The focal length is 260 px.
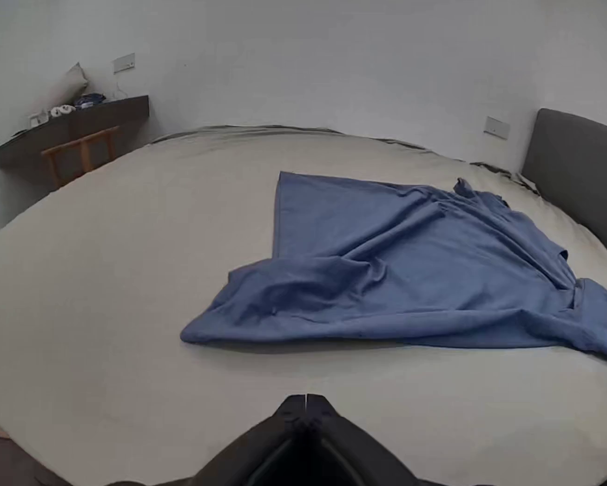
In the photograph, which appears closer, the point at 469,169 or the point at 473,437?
the point at 473,437

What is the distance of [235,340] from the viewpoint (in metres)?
0.199

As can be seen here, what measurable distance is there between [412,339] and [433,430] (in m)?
0.088

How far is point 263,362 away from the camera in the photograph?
191 millimetres

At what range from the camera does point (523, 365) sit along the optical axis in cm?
18.8

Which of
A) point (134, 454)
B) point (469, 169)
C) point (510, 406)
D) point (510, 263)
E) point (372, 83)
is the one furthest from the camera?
point (372, 83)

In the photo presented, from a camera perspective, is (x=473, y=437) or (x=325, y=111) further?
(x=325, y=111)

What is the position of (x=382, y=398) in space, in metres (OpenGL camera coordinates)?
(0.060, -0.115, -0.169)

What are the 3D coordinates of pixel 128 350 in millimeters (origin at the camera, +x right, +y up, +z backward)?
(-154, -88, -184)

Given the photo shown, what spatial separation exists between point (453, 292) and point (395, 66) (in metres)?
1.323

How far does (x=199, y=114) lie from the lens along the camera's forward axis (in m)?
1.343

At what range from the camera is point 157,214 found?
15.98 inches

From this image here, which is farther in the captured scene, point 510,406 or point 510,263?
point 510,263

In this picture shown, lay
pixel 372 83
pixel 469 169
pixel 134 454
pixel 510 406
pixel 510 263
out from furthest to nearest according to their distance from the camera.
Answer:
pixel 372 83 → pixel 469 169 → pixel 510 263 → pixel 510 406 → pixel 134 454

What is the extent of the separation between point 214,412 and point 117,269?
231 mm

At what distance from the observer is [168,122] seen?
1.363 m

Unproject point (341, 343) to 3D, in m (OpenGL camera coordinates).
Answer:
(0.033, -0.086, -0.213)

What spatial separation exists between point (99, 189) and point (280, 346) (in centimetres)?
63.5

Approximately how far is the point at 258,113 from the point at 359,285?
1.334 meters

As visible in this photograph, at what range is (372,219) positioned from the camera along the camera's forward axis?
0.413 meters

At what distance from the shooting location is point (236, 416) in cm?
15.1

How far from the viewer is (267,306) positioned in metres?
0.224

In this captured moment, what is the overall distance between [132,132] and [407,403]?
1866mm
